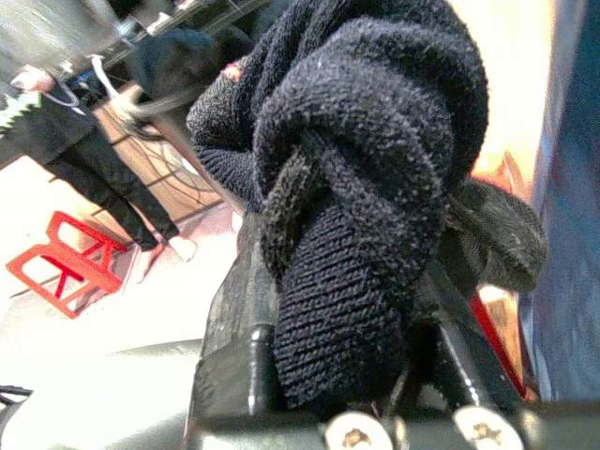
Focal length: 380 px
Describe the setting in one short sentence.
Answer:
It is an indoor room with a pale floor and wooden furniture in the background.
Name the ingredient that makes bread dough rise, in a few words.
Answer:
Usually yeast
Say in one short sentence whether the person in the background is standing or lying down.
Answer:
The person in the background is standing.
distance from the bunched dark knitted garment at (374, 141) to the point at (217, 113)? A rough figure will do.
Answer:
It comes to 4 centimeters.
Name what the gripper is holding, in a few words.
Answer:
A bunched dark knitted item, like a sock
Taking 4 centimeters as the threshold, is the bunched dark knitted garment at (374, 141) beyond it from the camera? Answer yes or no.
Answer:
yes
